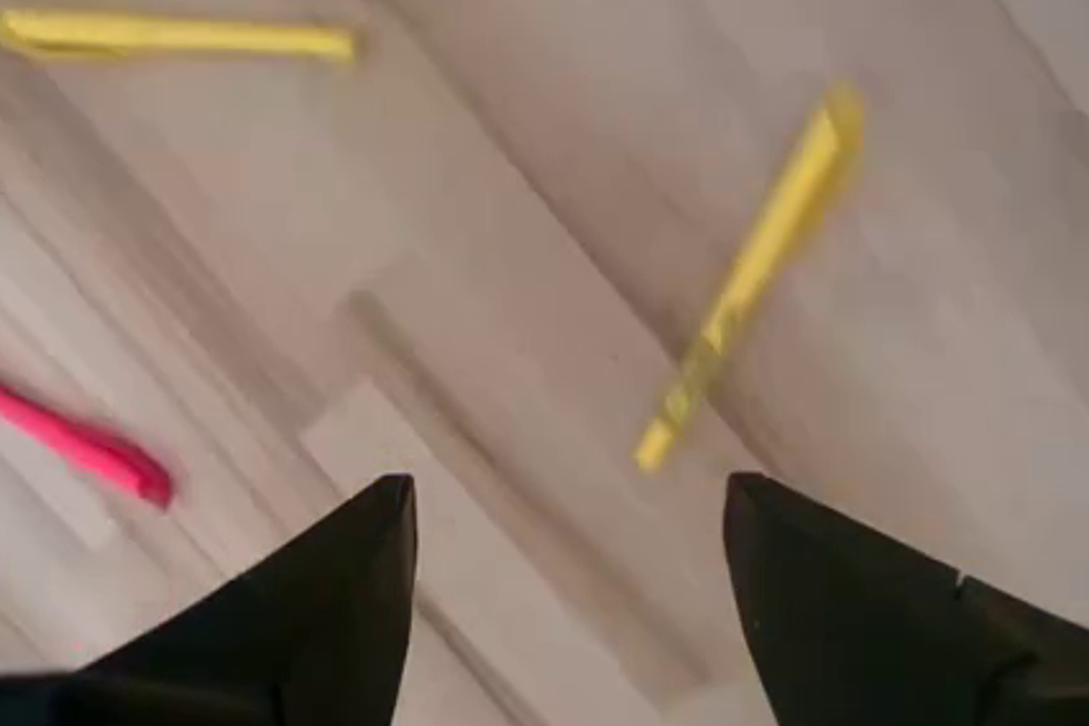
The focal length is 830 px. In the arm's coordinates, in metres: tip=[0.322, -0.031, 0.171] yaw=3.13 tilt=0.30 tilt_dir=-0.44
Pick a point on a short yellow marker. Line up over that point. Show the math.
Short yellow marker: at (752, 277)
Going straight down, the gripper lands at: (679, 313)
Offset right in the image ≈ 0.023 m
Offset up in the image ≈ 0.013 m
Image right, in the arm's axes = (cos(yaw), sin(yaw)) = (cos(3.13), sin(3.13)) = (-1.000, 0.012)
Image up, in the arm's axes = (-sin(yaw), cos(yaw)) = (-0.012, -1.000)
Move = offset right · image right + offset up · image up = 0.023 · (-1.000, 0.012) + 0.013 · (-0.012, -1.000) = (-0.023, -0.013) m
New position = tip + move = (0.322, -0.031) + (-0.023, -0.013) = (0.299, -0.044) m
Length of the move = √((-0.023)² + (-0.013)²) = 0.026 m
Lined up before the move (within 0.02 m)? 0.026 ≥ 0.02, so no
